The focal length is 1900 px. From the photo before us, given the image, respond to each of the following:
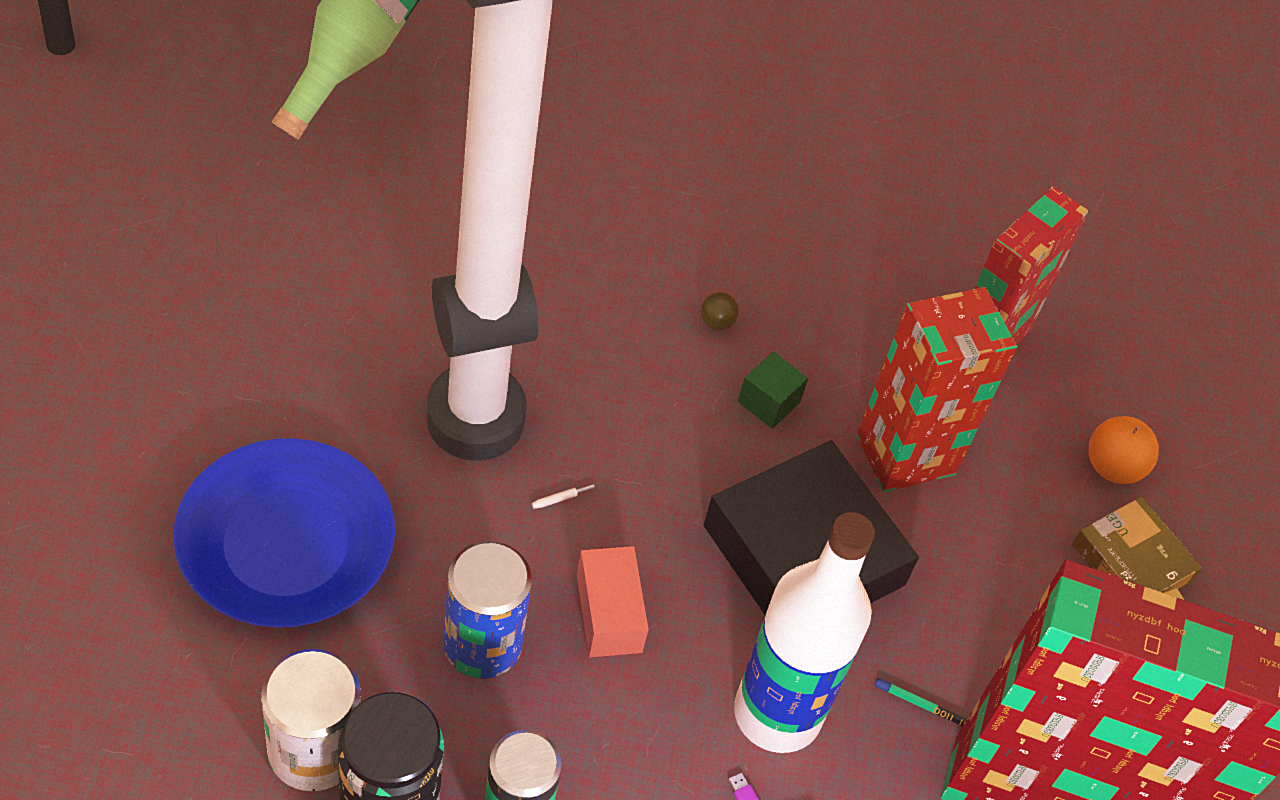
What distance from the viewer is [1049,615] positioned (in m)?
1.334

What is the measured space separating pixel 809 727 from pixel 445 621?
0.308m

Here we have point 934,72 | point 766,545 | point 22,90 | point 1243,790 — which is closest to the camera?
point 1243,790

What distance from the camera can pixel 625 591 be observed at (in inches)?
62.74

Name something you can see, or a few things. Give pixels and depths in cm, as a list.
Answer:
- plate [284,532]: 163.1 cm
- box [800,523]: 164.0 cm

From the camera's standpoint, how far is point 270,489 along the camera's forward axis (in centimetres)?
165.3

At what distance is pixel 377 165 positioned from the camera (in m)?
1.878

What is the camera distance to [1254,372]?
1.862m

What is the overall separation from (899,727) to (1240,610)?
0.348 meters

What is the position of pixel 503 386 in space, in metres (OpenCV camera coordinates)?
(-0.119, -0.012, 1.652)

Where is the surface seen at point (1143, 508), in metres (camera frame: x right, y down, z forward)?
(0.457, 0.098, 1.723)

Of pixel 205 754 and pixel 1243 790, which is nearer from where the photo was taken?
pixel 1243 790

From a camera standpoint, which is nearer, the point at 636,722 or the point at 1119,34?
the point at 636,722

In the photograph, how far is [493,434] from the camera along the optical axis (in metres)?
1.675

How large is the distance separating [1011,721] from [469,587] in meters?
0.429

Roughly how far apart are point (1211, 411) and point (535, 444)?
655 millimetres

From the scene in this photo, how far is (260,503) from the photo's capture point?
164.4 centimetres

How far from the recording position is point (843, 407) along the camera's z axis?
1.780 meters
